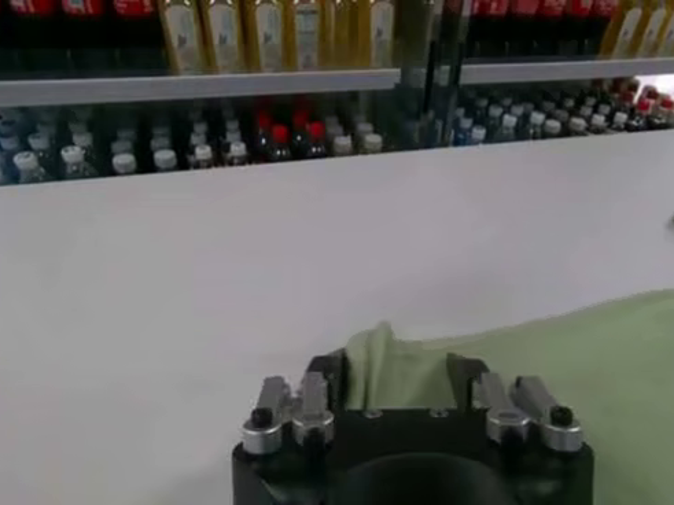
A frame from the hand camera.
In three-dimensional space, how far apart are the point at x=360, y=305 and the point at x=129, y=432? 13.5 cm.
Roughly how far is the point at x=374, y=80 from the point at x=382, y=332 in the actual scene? 75.4 cm.
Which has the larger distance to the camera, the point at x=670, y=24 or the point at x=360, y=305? The point at x=670, y=24.
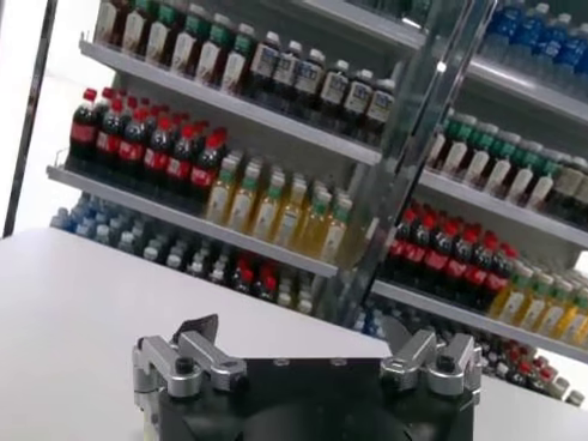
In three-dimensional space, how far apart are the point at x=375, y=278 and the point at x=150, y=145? 73.8 cm.
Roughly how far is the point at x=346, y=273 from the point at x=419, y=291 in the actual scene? 26.8 cm.
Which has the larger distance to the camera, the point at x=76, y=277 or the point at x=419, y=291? The point at x=419, y=291.
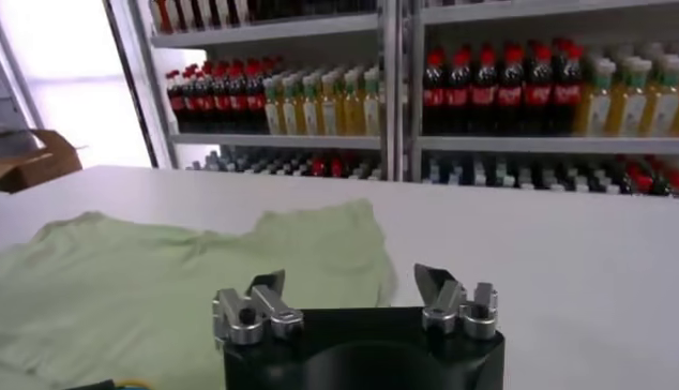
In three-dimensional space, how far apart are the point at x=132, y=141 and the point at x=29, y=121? 96.1 cm.
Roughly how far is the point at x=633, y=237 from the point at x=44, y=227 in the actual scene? 86.3 cm.
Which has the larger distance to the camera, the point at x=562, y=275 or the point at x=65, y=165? The point at x=65, y=165.
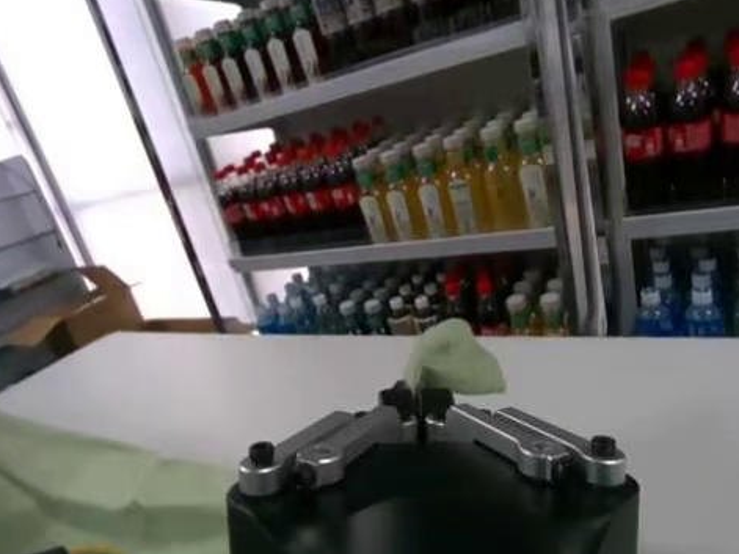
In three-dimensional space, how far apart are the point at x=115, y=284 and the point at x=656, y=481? 283.9 cm.
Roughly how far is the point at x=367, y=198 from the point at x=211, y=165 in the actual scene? 131.6 cm.
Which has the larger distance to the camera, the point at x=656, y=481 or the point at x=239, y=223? The point at x=239, y=223.
